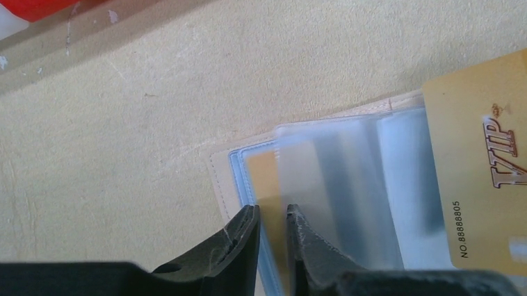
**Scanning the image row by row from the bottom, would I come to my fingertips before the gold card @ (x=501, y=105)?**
yes

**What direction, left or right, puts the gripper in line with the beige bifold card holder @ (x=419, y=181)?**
right

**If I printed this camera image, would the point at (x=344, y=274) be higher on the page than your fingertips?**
no

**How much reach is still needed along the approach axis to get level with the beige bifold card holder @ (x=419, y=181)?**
~0.011 m

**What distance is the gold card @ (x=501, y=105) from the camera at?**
~0.106 m

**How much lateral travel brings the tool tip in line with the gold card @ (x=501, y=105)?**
right: 0.084 m

